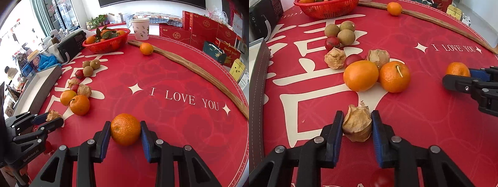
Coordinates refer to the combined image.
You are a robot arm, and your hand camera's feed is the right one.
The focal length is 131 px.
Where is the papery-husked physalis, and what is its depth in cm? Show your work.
Pixel: (357, 124)
Edge pixels: (343, 121), (371, 122)
Size in the image = √((371 - 343)² + (122 - 121)²) = 28 px
Real size ≈ 2.3 cm
Distance from the camera = focal length × real size / size in the image = 131 × 2.3 / 28 = 10.8 cm
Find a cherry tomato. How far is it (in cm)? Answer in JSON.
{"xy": [383, 182], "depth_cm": 7.8}
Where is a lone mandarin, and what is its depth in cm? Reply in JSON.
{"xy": [394, 8], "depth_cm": 24.8}
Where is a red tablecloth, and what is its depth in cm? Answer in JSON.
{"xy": [423, 128], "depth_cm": 11.8}
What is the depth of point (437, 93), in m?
0.14
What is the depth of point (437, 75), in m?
0.16
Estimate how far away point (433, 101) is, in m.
0.14
